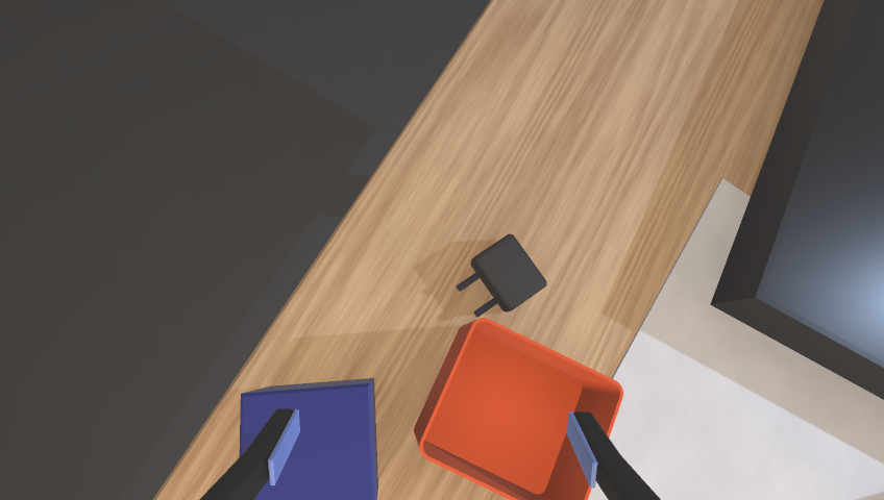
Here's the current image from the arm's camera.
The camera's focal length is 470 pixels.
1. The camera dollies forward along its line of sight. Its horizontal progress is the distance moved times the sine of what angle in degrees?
14 deg
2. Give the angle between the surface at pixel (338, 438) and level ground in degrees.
0 deg
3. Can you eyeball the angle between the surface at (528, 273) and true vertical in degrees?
90 deg
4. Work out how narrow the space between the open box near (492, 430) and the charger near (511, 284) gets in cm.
0.5cm
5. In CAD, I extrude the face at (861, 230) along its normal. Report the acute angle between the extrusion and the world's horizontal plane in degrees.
90 deg
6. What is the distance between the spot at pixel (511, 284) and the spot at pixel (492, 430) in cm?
8.7cm
